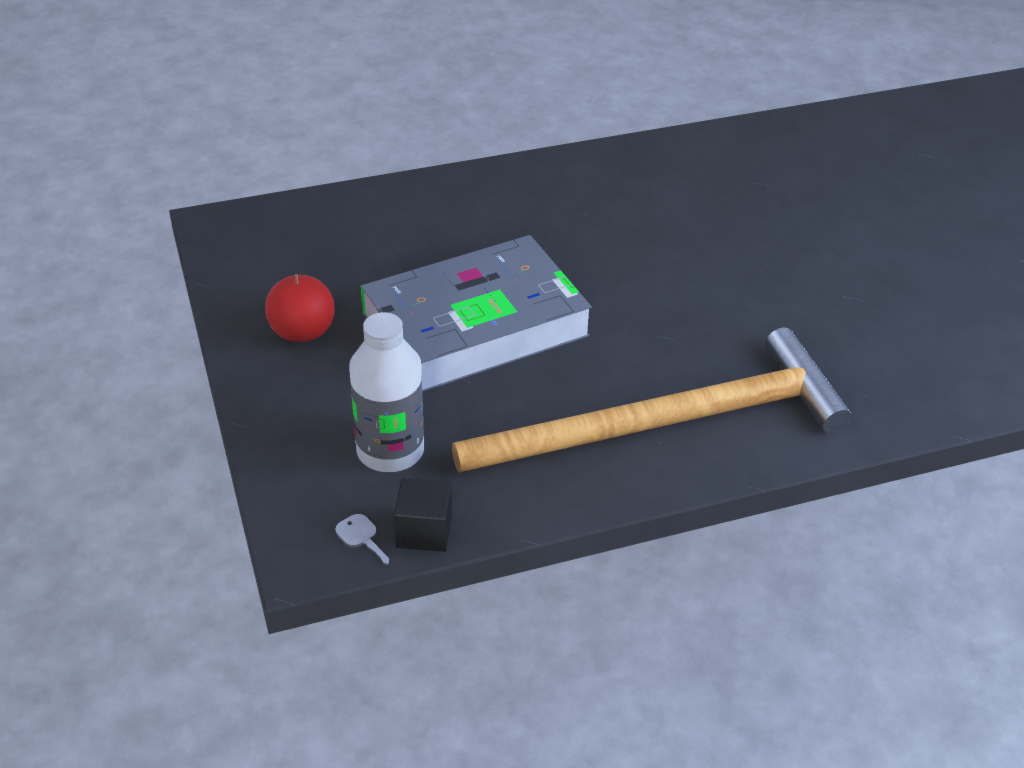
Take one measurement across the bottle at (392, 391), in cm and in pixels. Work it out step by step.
True size ≈ 5.4 cm
Endpoints: (352, 395), (421, 389)
Size in the image = sqrt((421 - 352)^2 + (395 - 389)^2) = 69 px
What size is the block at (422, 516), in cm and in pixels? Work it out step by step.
True size ≈ 5.3 cm
Endpoints: (420, 549), (425, 480)
Size in the image = sqrt((425 - 420)^2 + (549 - 480)^2) = 69 px
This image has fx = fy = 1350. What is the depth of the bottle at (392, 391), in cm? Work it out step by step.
Distance = focal length * true size / size in the image = 1350 * 5.4 / 69 = 105.7 cm
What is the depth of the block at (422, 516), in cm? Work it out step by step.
Distance = focal length * true size / size in the image = 1350 * 5.3 / 69 = 103.7 cm
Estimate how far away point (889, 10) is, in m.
3.42
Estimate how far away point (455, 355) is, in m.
1.17
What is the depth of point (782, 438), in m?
1.14
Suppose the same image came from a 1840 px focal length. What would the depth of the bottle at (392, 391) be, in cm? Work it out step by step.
Distance = focal length * true size / size in the image = 1840 * 5.4 / 69 = 144.0 cm
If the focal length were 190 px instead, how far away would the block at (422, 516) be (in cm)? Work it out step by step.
Distance = focal length * true size / size in the image = 190 * 5.3 / 69 = 14.6 cm
